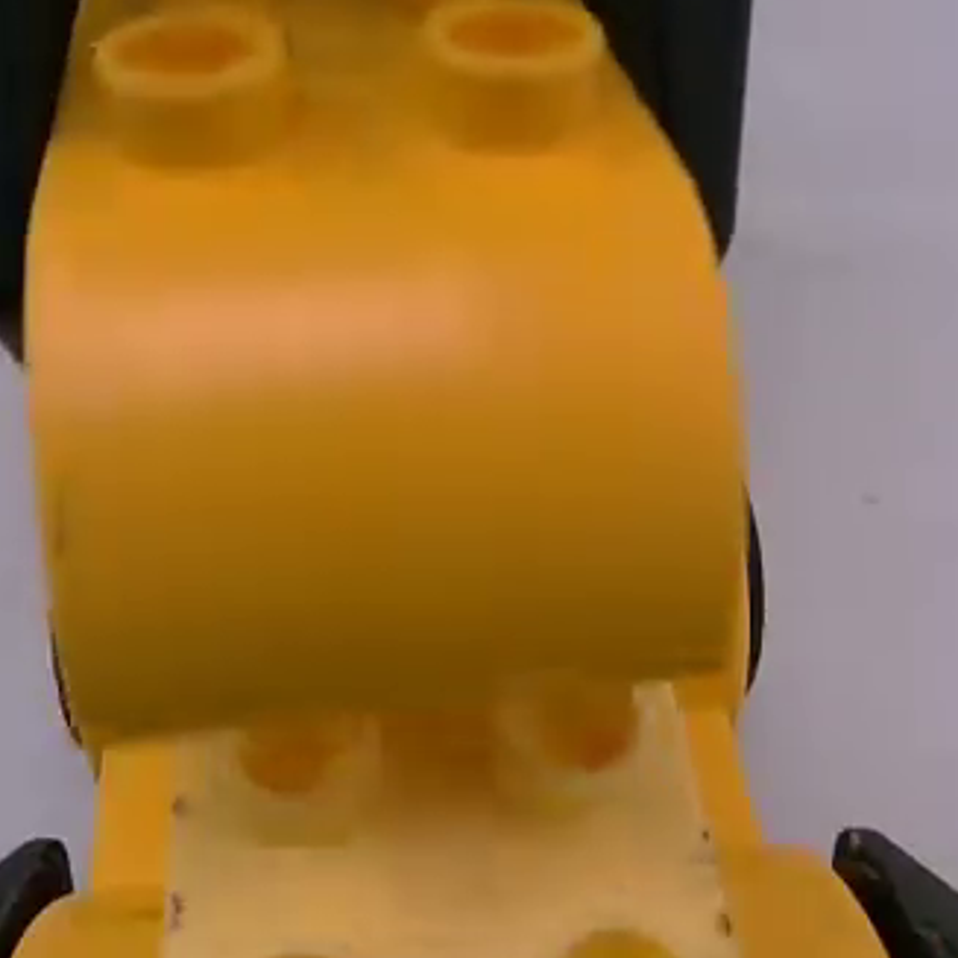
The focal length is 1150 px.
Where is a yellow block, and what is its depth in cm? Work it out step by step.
Location: (382, 396)
Edge pixels: (27, 345), (715, 272)
Apparent span = sqrt((715 - 27)**2 + (345 - 272)**2) = 692 px
Real span ~ 3.1 cm
Depth = focal length * real span / apparent span = 1150 * 3.1 / 692 = 5.2 cm
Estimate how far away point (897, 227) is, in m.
0.173
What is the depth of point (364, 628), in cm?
5.5
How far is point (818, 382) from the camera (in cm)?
15.0
